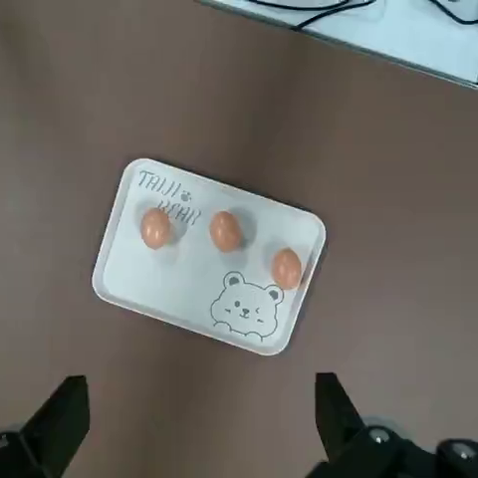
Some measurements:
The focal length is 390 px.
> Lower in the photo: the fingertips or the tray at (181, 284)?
the fingertips
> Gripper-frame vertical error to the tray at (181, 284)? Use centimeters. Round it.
down: 6
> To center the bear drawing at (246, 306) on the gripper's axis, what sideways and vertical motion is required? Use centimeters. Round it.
right: 4, down: 9
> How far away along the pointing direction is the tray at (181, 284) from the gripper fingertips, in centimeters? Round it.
42
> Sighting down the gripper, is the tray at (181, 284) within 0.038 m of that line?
no
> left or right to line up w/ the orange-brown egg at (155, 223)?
left
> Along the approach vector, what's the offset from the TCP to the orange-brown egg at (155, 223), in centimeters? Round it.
39
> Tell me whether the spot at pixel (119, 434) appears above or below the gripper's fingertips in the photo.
below
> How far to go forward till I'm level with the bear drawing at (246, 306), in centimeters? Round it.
42
